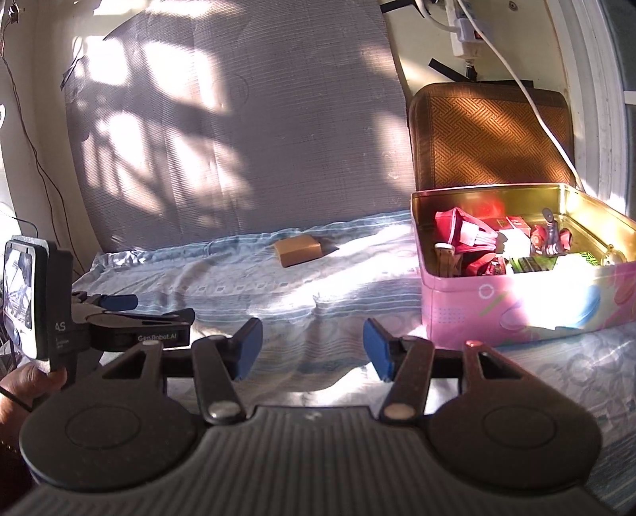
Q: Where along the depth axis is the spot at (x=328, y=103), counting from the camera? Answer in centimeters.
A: It's roughly 45.7 centimeters from the lens.
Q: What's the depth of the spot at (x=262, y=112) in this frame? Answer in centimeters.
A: 47.6 centimeters from the camera.
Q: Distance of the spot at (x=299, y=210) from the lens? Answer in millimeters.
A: 544 millimeters.
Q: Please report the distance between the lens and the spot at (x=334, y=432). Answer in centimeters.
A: 5.0 centimeters or so.
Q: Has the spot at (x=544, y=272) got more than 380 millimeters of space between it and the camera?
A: no
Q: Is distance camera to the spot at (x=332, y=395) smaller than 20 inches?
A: yes
